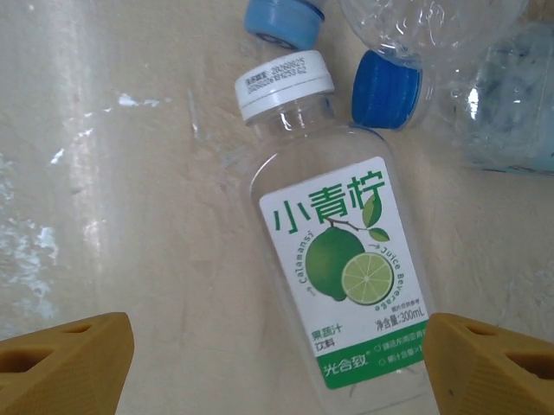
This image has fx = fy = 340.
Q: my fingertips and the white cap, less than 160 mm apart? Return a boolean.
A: True
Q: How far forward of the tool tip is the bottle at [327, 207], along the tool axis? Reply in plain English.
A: Only counting the approach direction, the bottle at [327, 207] is forward of the fingertip plane by 52 mm.
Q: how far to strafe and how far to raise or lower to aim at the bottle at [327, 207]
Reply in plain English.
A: Lining up the fingers on the bottle at [327, 207] means moving them 19 mm right and 11 mm up.
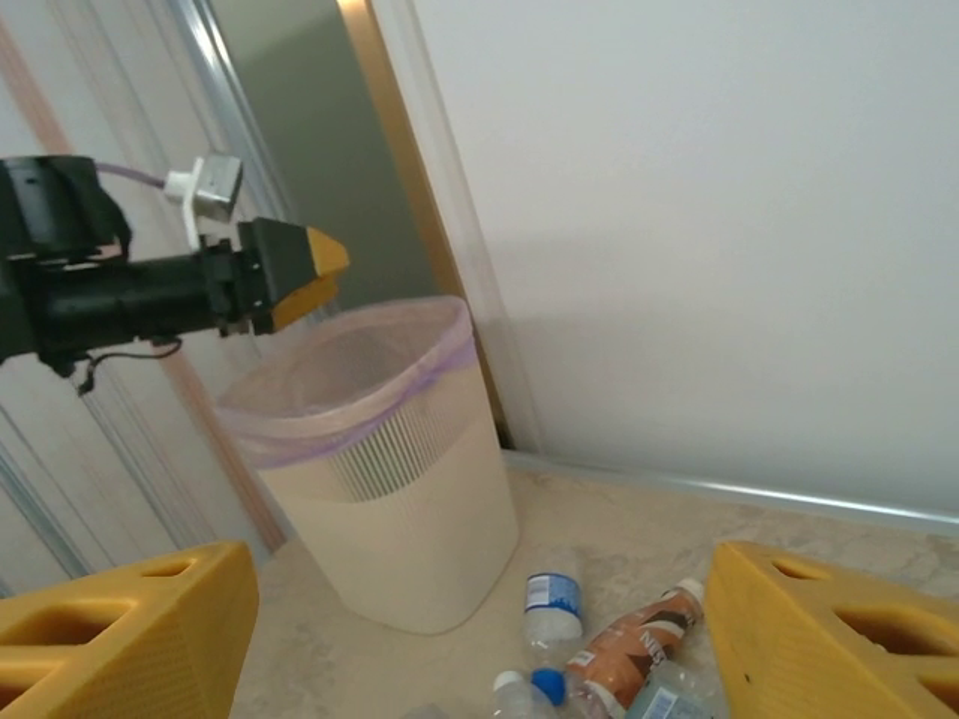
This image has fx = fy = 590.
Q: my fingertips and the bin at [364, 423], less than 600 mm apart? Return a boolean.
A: True
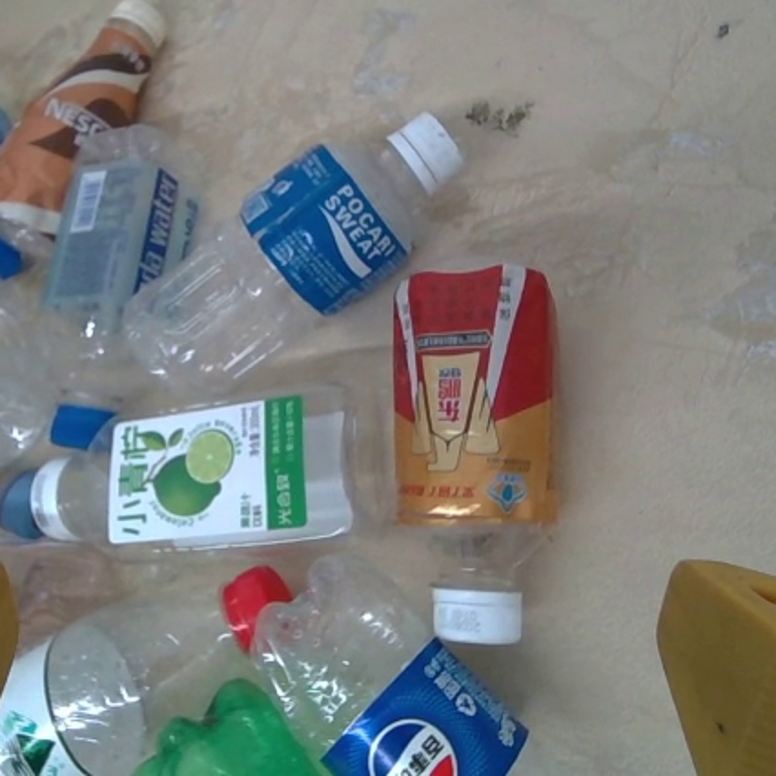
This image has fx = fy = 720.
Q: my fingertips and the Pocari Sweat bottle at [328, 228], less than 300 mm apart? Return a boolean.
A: True
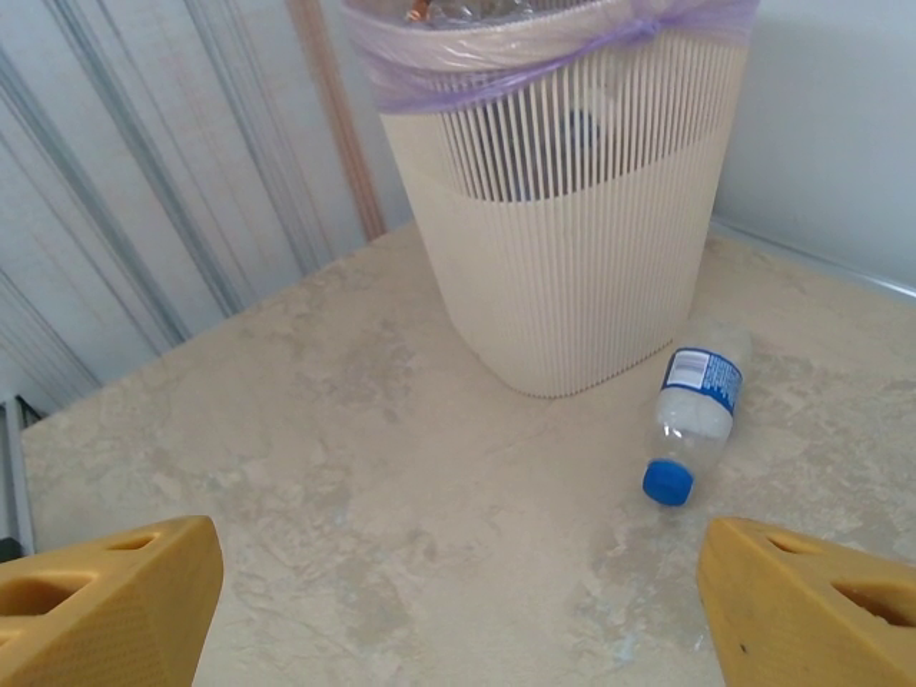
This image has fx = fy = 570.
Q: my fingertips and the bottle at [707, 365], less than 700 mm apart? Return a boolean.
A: True
